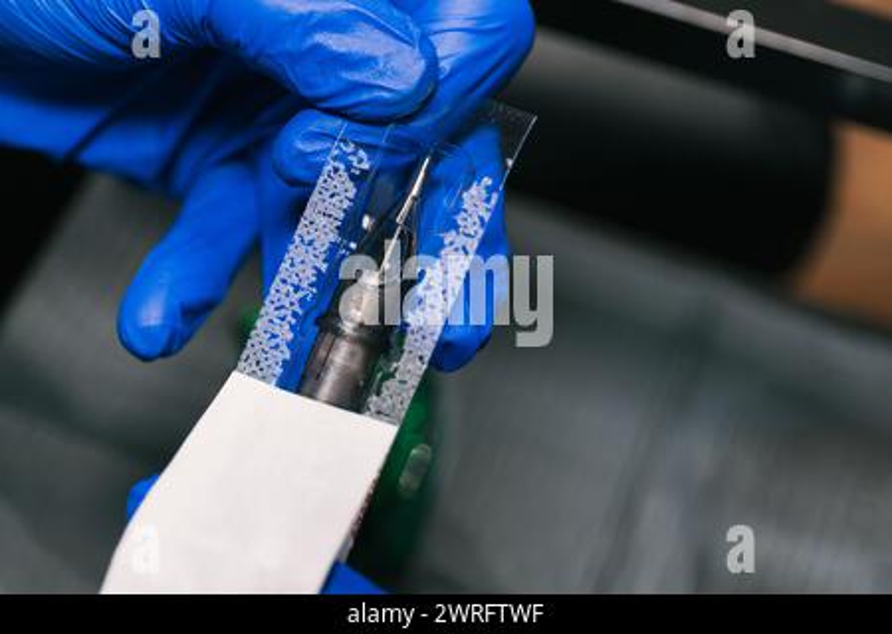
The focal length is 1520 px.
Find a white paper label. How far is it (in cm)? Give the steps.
Position in the image: (254, 498)
Endpoints: (104, 591), (377, 421)
Size in pixels = sqrt((377 - 104)**2 + (591 - 421)**2) = 322 px
Real size ~ 6.2 cm
Depth = focal length * real size / size in pixels = 1520 * 6.2 / 322 = 29.3 cm
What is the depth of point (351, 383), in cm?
30.7
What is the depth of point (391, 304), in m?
0.314
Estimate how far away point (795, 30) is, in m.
0.349
